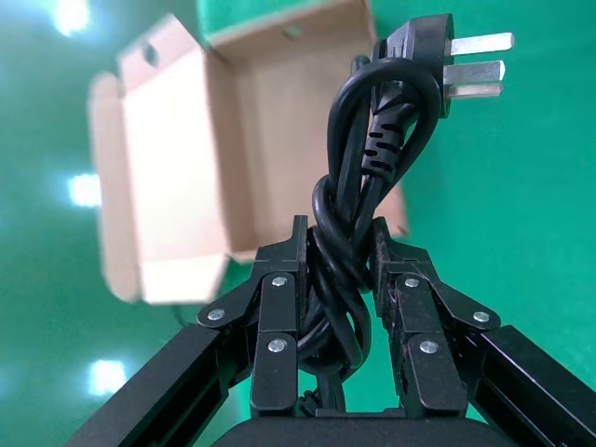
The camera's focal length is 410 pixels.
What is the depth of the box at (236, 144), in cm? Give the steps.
Physical size: about 25.7 cm
Opposite edges: (227, 29), (247, 260)
Apparent size = sqrt((247 - 227)^2 + (260 - 29)^2) = 232 px
Distance from the camera = focal length * physical size / apparent size = 410 * 25.7 / 232 = 45.4 cm
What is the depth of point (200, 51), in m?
0.455
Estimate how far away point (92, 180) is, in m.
0.551
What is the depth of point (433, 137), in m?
0.421
